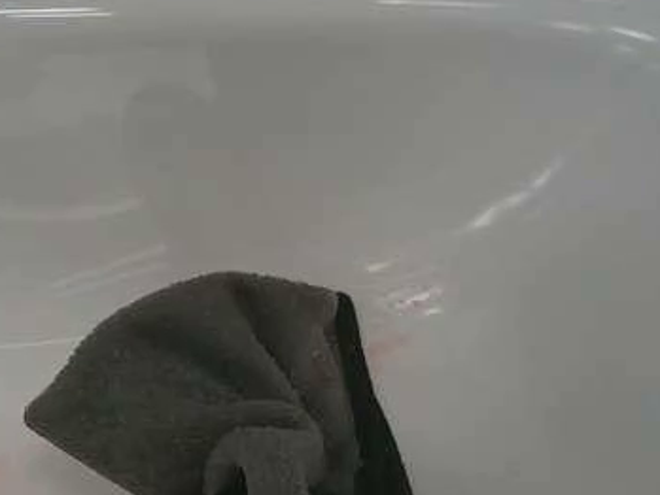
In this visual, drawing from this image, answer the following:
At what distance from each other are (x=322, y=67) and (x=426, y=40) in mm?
31

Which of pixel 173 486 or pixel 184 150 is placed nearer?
pixel 173 486

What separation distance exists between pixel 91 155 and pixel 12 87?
0.03 metres

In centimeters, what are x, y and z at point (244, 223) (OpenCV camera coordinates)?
(-2.8, -0.8, 24.2)

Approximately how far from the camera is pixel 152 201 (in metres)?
0.23

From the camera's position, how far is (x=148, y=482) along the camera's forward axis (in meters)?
0.19

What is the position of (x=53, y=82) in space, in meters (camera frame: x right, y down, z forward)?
(-0.080, -0.048, 0.211)

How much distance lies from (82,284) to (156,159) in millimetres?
53

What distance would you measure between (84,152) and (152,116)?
0.02m

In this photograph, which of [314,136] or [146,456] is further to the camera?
[314,136]

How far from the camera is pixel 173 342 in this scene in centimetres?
20.0

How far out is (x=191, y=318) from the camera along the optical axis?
0.20m

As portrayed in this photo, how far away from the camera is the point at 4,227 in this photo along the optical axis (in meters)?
0.23

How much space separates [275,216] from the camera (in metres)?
0.24

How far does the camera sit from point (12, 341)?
24.1 cm

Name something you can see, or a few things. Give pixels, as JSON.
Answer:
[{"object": "wet white washbasin", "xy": [551, 161]}]

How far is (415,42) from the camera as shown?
0.23m
